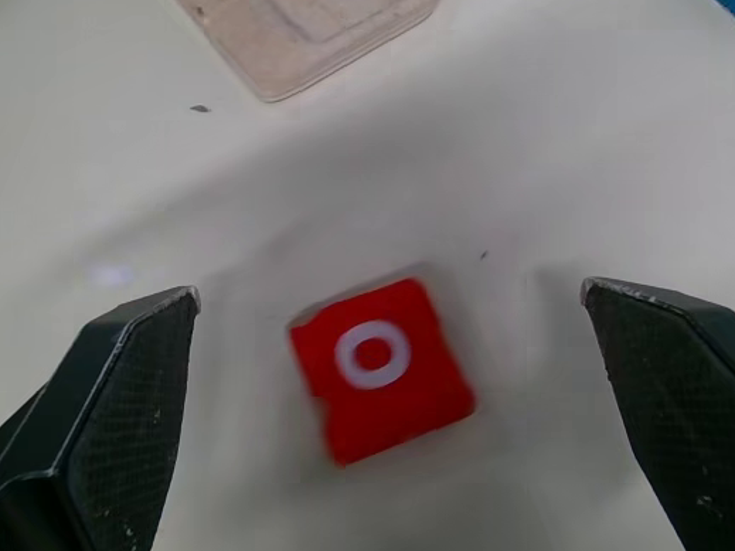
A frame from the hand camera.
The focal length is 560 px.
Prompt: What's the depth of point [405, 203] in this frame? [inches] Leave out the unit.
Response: 5.1

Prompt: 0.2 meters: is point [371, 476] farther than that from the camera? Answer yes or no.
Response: no

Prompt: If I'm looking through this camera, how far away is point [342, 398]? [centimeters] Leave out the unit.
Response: 10.8

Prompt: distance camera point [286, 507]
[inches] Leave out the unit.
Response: 4.0

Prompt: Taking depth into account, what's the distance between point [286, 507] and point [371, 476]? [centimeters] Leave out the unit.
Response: 1.7

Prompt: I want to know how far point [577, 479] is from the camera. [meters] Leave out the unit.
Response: 0.103

